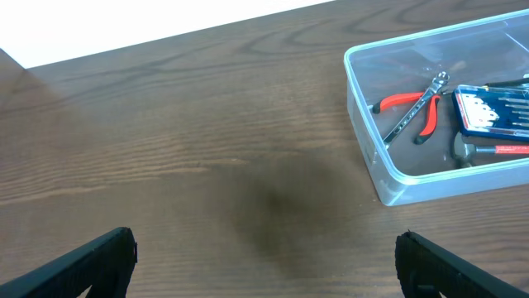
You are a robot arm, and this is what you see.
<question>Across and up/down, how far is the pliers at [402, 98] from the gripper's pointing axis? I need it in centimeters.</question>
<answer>Right 19.4 cm, then down 3.1 cm</answer>
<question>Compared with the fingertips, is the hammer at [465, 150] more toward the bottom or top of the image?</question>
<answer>Top</answer>
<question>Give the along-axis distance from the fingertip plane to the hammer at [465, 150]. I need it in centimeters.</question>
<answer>~22.1 cm</answer>
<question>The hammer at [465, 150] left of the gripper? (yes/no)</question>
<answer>No</answer>
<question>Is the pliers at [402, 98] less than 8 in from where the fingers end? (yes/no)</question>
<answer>No</answer>
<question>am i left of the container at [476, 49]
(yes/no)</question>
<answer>Yes</answer>
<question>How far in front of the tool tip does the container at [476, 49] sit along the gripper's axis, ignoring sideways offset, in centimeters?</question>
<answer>~30.3 cm</answer>
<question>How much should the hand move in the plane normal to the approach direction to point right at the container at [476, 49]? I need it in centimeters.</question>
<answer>Right 27.7 cm, then up 3.7 cm</answer>
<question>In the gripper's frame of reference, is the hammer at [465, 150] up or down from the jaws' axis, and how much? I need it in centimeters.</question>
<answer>Down 7.1 cm</answer>
